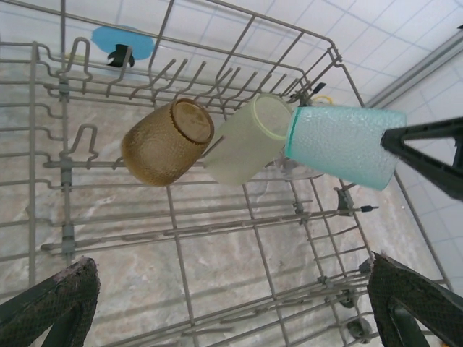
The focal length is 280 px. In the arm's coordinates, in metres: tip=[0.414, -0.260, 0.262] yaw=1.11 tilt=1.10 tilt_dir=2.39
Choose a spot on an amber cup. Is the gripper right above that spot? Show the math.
Amber cup: at (167, 141)
Spot straight below the gripper: (115, 320)
Offset right in the image ~ -0.002 m
Offset up in the image ~ 0.137 m
Image right, in the arm's axes = (cos(yaw), sin(yaw)) = (cos(1.11), sin(1.11)) = (0.445, 0.896)
Image up, in the arm's axes = (-sin(yaw), cos(yaw)) = (-0.896, 0.445)
Move = offset right * image right + offset up * image up = -0.002 * (0.445, 0.896) + 0.137 * (-0.896, 0.445) = (-0.124, 0.059) m
Goal = tip + move = (0.414, -0.260) + (-0.124, 0.059) = (0.290, -0.201) m
Distance to move = sqrt((-0.124)**2 + 0.059**2) = 0.137 m
Lined up (within 0.02 m)? 0.137 >= 0.02, so no
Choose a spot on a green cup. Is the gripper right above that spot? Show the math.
Green cup: at (246, 141)
Spot straight below the gripper: (115, 320)
Offset right in the image ~ 0.083 m
Offset up in the image ~ 0.170 m
Image right, in the arm's axes = (cos(yaw), sin(yaw)) = (cos(1.11), sin(1.11)) = (0.445, 0.896)
Image up, in the arm's axes = (-sin(yaw), cos(yaw)) = (-0.896, 0.445)
Move = offset right * image right + offset up * image up = 0.083 * (0.445, 0.896) + 0.170 * (-0.896, 0.445) = (-0.115, 0.150) m
Goal = tip + move = (0.414, -0.260) + (-0.115, 0.150) = (0.299, -0.110) m
Distance to move = sqrt((-0.115)**2 + 0.150**2) = 0.189 m
Lined up (within 0.02 m)? 0.189 >= 0.02, so no
